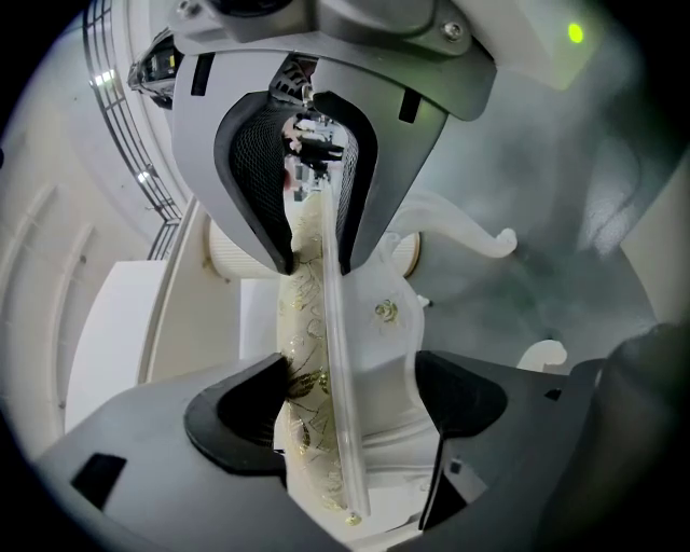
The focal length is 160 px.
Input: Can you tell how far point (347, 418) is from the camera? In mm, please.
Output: about 92mm
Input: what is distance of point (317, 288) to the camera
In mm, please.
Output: about 123mm
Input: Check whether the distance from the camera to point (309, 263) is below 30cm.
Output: yes
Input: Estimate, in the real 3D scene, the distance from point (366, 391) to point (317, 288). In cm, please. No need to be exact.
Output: about 9cm
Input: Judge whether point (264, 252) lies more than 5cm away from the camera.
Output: yes
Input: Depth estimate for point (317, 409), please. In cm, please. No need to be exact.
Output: about 9cm
